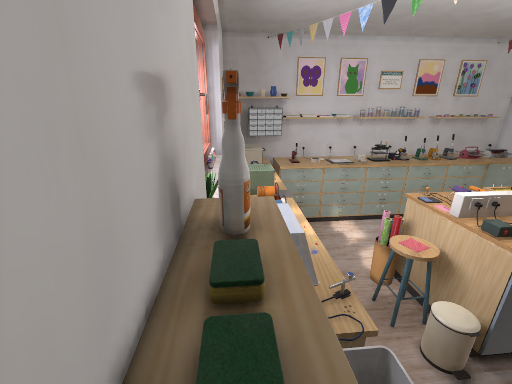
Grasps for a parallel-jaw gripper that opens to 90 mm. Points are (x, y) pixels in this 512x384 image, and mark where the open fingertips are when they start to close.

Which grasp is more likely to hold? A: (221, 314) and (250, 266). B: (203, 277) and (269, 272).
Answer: B

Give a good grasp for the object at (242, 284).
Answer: [[204, 275], [269, 271]]

